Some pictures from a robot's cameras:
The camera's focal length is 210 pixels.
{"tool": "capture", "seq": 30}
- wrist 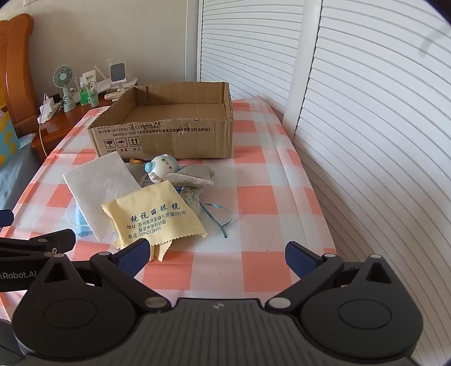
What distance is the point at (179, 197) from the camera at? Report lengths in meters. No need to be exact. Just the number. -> 0.25
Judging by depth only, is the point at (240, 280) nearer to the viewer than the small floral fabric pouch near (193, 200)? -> yes
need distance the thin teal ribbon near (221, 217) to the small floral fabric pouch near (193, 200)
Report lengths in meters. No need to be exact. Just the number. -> 0.04
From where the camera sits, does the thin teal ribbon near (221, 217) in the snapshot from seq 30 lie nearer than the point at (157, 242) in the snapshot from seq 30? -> no
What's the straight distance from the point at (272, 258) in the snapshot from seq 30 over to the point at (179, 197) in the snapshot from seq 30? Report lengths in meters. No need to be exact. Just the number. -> 0.13
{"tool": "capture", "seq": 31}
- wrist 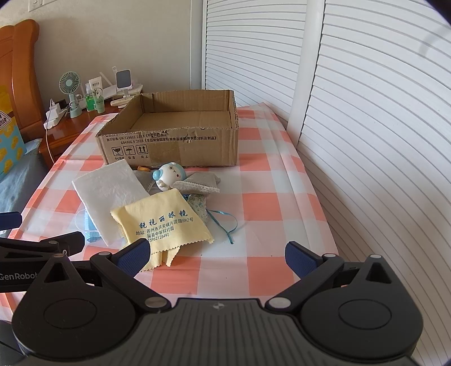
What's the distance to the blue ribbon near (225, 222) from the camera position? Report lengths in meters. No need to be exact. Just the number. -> 0.29
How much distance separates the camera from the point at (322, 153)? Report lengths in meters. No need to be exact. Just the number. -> 0.43
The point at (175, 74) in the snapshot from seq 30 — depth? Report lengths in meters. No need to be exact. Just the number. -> 1.02
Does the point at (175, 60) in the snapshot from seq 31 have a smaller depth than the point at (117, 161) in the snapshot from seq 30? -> no
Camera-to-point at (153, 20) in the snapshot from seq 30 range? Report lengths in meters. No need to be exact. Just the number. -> 0.74
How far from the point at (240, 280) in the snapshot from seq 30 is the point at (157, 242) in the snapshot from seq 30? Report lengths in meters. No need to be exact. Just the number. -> 0.10
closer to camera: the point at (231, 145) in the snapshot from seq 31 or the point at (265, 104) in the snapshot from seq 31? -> point at (231, 145) in the snapshot from seq 31
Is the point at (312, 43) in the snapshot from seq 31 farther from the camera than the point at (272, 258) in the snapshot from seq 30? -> yes
